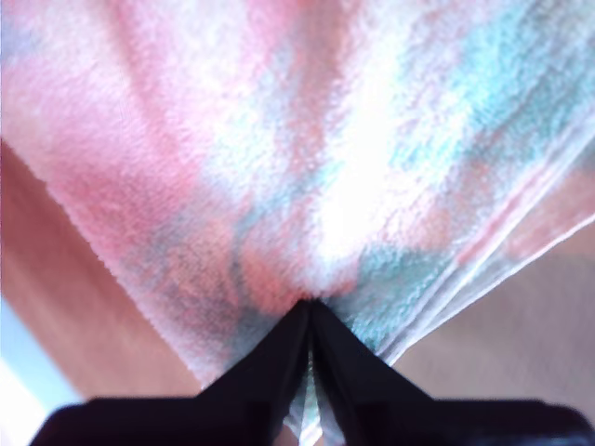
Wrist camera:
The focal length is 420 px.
- What's the distance from my viewpoint to the spot at pixel (579,381)? In mm, please. Reply in plain English.
- It's 106 millimetres away.
- What distance separates the spot at pixel (121,334) from the camera? In mm, please. Reply in plain English.
- The camera is 159 millimetres from the spot at pixel (121,334).
- What's farther from the viewpoint: the spot at pixel (537,310) or the spot at pixel (81,300)? Reply in plain English.
- The spot at pixel (81,300) is deeper.
- Could you check which is nearer to the camera, the spot at pixel (531,384) or the spot at pixel (75,392)? Reply in plain English.
- the spot at pixel (531,384)
- depth of the spot at pixel (49,385)
In mm, please. Reply in plain English.
- Roughly 185 millimetres from the viewpoint.
- In three-dimensional space, how far apart are the spot at pixel (75,392) and the spot at pixel (121,334)? In mm, please. Reply in plain English.
- roughly 47 millimetres
